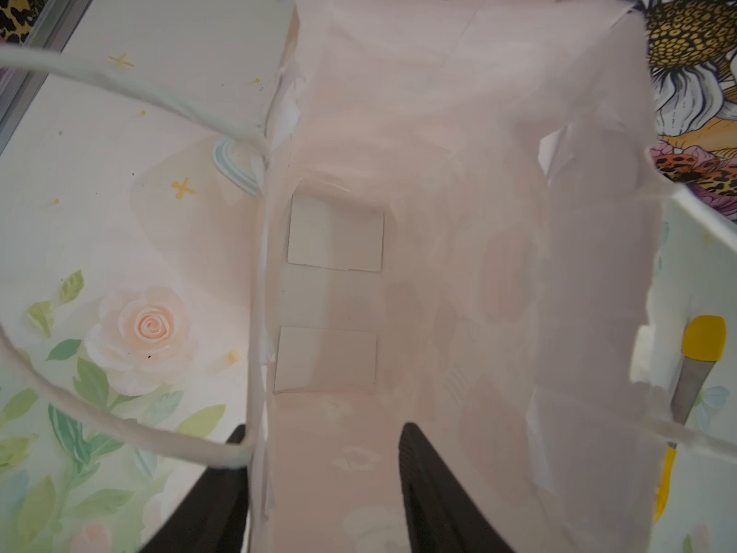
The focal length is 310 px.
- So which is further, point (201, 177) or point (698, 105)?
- point (698, 105)
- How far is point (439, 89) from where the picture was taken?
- 6.1 in
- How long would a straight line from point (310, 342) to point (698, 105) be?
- 22.3 in
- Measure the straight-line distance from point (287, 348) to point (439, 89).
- 10.1 in
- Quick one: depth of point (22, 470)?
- 9.3 in
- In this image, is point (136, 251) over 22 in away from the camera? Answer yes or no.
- no
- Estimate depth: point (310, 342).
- 13.0 in
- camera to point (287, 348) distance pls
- 12.5 in
